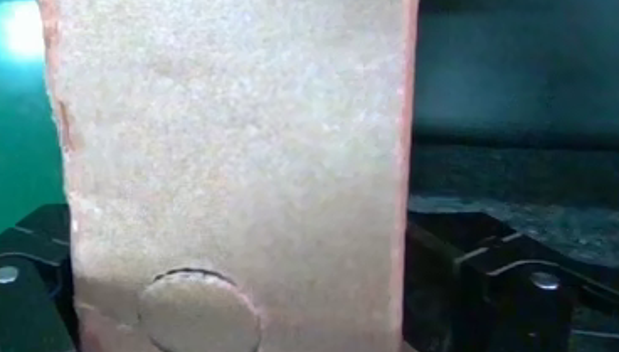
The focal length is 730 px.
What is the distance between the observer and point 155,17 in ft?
0.36

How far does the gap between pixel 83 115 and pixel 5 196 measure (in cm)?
148.6

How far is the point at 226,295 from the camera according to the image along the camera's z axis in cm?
12.4

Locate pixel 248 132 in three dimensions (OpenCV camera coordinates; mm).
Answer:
(-10, -7, 115)

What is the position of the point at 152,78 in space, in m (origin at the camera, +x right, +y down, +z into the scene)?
(-0.025, -0.016, 0.114)

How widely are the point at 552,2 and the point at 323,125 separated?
0.31m

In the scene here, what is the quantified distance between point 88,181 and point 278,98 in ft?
0.12

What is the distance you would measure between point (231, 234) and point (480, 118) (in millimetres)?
319

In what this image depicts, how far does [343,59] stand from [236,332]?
0.164 feet

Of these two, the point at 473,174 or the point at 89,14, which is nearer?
the point at 89,14

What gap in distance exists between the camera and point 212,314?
126mm

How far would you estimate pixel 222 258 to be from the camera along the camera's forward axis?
4.82 inches

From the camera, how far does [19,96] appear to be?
4.565ft

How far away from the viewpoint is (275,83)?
11.3 cm

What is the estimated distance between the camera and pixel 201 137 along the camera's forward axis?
11.6 centimetres

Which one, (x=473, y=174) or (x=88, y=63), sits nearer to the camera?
(x=88, y=63)

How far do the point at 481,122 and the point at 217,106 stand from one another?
1.067ft

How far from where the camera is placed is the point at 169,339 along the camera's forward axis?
0.420 feet

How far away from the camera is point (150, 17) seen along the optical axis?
0.364 feet

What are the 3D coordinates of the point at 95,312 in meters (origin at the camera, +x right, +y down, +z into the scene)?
(-0.038, 0.024, 0.128)
